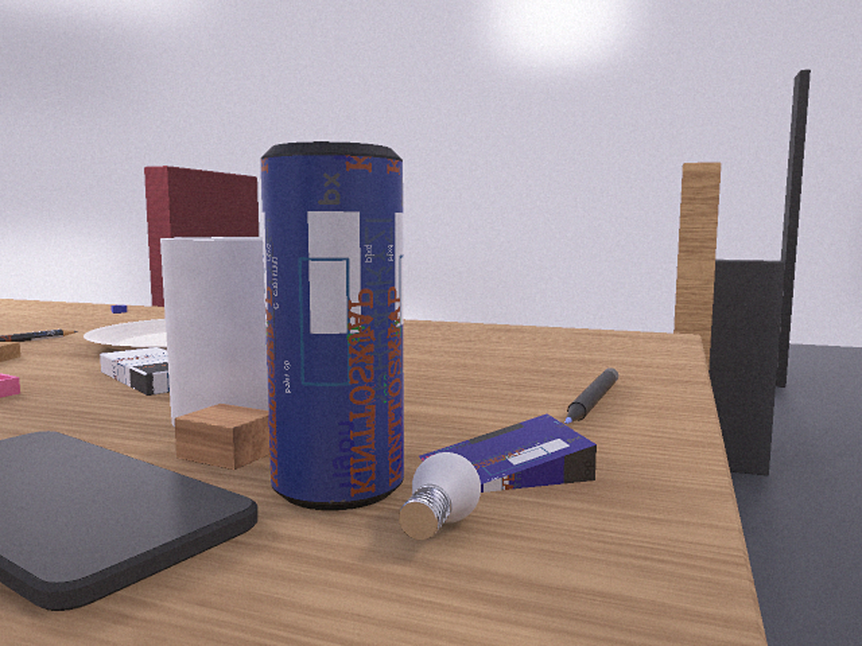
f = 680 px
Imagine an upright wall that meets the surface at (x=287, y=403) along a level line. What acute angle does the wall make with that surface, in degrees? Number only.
0

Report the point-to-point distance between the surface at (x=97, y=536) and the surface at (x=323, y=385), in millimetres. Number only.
85

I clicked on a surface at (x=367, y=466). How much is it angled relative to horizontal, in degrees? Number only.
90

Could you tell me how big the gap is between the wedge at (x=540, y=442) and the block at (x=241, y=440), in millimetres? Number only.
67

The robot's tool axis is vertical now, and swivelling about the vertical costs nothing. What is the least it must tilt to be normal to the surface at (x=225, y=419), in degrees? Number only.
1

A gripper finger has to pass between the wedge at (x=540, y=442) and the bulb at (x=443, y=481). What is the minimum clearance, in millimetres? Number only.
13

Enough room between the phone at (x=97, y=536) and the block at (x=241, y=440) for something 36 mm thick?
no

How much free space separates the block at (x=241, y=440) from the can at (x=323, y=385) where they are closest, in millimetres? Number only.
25

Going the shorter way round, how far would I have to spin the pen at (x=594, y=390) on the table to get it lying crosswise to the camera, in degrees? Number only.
65

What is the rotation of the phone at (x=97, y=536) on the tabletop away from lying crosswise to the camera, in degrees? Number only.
35

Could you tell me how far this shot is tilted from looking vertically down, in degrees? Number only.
82

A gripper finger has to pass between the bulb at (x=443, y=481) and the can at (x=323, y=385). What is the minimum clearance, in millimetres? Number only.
14

